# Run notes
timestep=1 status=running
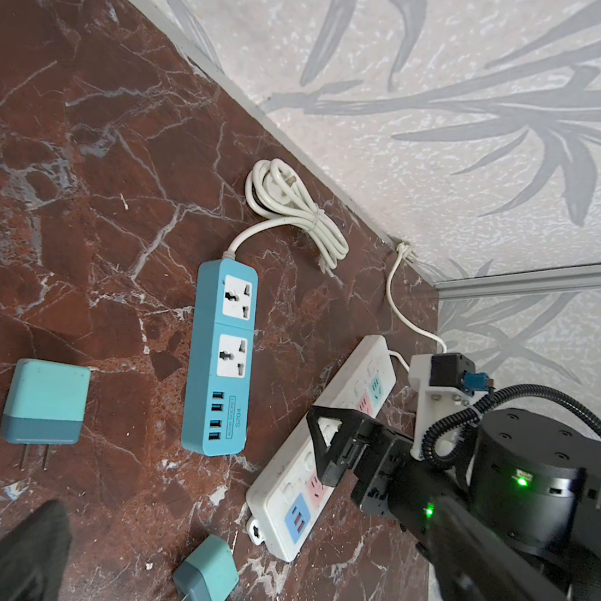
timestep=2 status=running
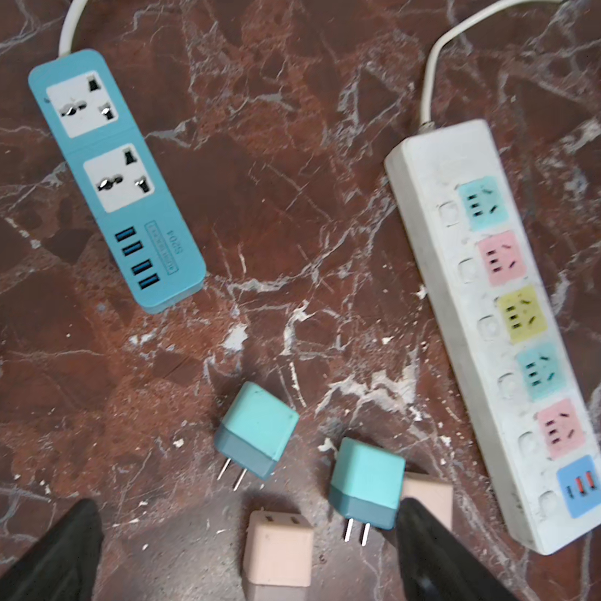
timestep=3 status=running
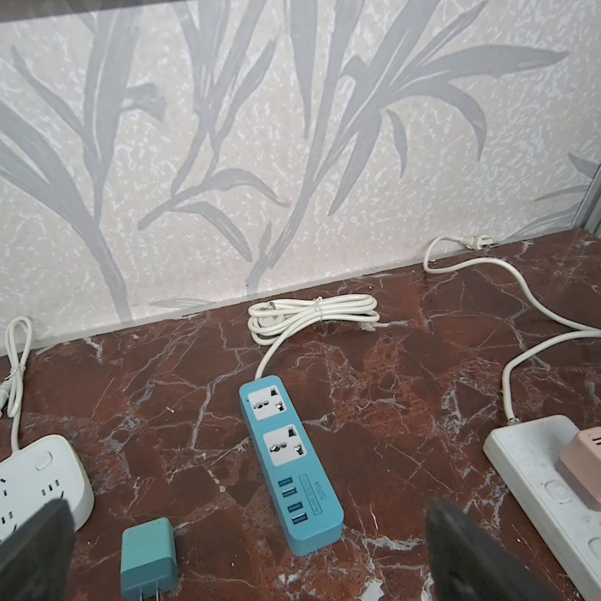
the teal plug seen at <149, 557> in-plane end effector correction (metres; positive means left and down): 0.08, 0.21
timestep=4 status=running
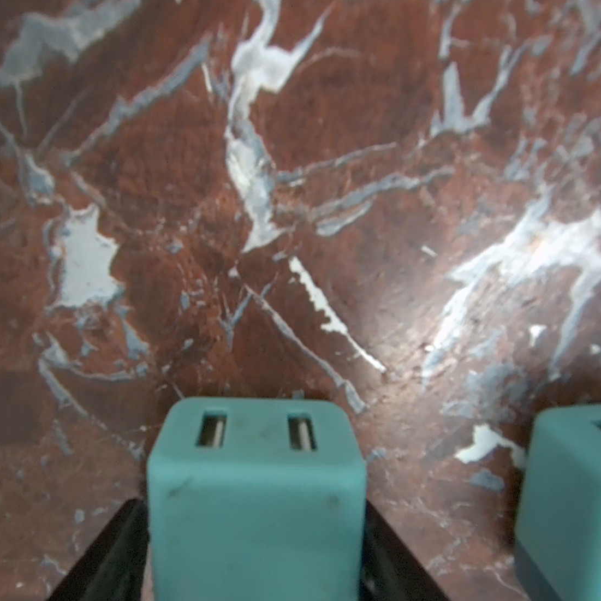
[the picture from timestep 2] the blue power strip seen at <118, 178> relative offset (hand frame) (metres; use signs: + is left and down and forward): 0.08, -0.05, 0.19
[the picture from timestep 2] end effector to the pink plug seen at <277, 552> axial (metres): 0.08
